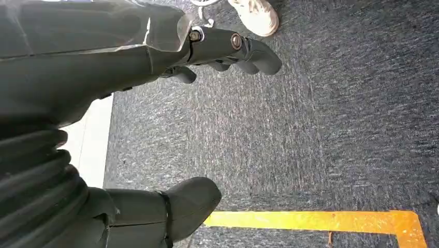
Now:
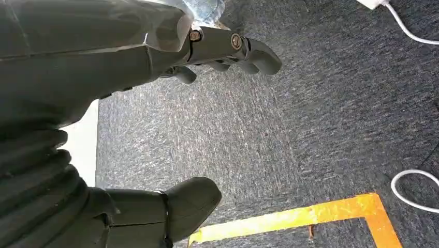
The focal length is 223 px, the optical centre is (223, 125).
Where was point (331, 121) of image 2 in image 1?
[373, 124]
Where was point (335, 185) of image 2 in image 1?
[367, 194]
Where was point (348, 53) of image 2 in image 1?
[410, 48]
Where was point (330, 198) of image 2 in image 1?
[357, 208]
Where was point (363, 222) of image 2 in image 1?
[393, 240]
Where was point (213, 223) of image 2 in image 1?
[224, 210]
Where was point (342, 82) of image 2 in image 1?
[395, 82]
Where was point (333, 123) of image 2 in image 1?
[375, 127]
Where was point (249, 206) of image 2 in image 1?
[265, 200]
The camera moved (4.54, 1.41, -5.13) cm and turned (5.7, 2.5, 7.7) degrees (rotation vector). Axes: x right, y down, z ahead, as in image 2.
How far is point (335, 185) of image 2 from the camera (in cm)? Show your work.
Same point in image 1: (367, 194)
Lens distortion: small
With the camera's turn undone = (367, 194) rotated by (-5.7, -2.5, -7.7) degrees = (367, 197)
Shift in x = 367 - 335 = 32 px
Pixels from centre = 367 - 223 = 144 px
Depth = (focal length * move right - pixels from centre * move ahead) / shift = (223 * 4.54 - 144 * (-5.13)) / 32 = (1012.42 - (-738.72)) / 32 = 1751.14 / 32 = 54.7 cm
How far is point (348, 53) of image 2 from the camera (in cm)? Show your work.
Same point in image 1: (410, 48)
Lens distortion: small
With the camera's turn undone = (410, 48) rotated by (-5.7, -2.5, -7.7) degrees = (379, 52)
Shift in x = 379 - 348 = 31 px
Pixels from centre = 379 - 223 = 156 px
Depth = (focal length * move right - pixels from centre * move ahead) / shift = (223 * 4.54 - 156 * (-5.13)) / 31 = (1012.42 - (-800.28)) / 31 = 1812.7 / 31 = 58.5 cm
